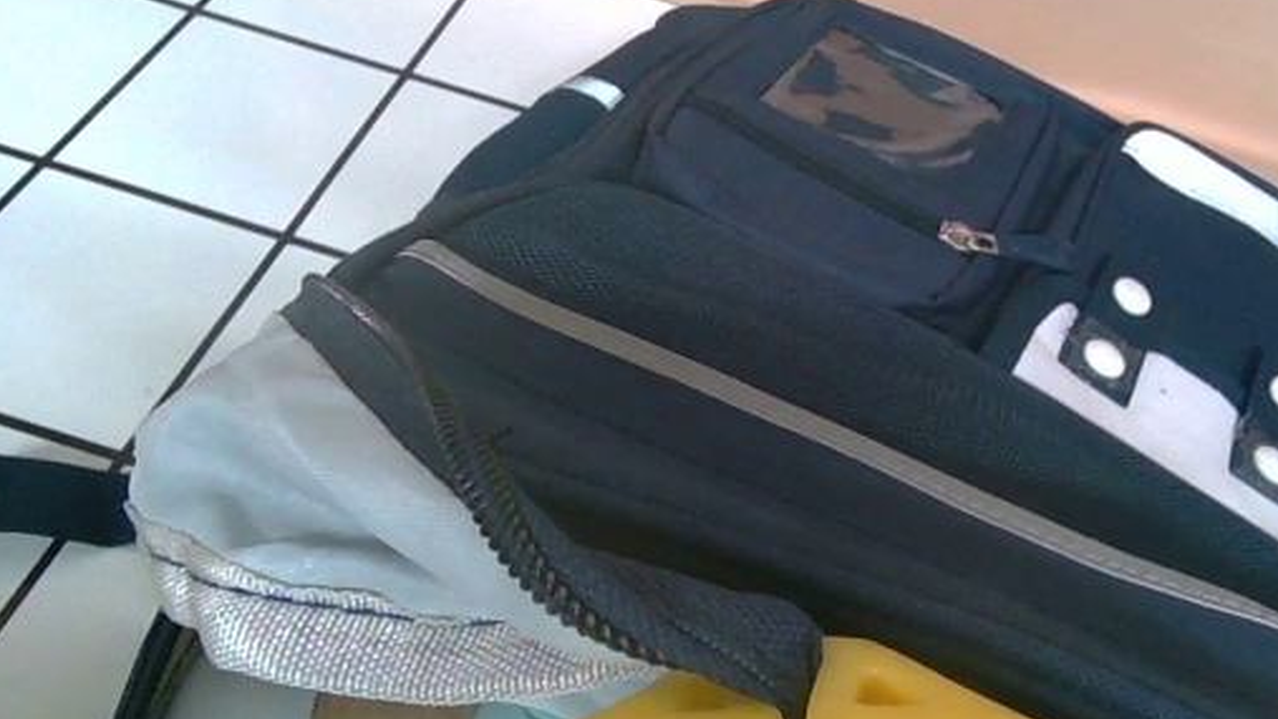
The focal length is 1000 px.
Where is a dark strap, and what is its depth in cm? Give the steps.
Pixel: (23, 495)
Endpoints: (46, 536), (55, 463)
Apparent size = √((55 - 46)² + (536 - 463)²) = 74 px
Actual size ≈ 2.2 cm
Distance = focal length × actual size / apparent size = 1000 × 2.2 / 74 = 29.7 cm
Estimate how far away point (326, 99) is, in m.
0.422
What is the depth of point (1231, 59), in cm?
47.8
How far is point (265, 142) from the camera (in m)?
0.404
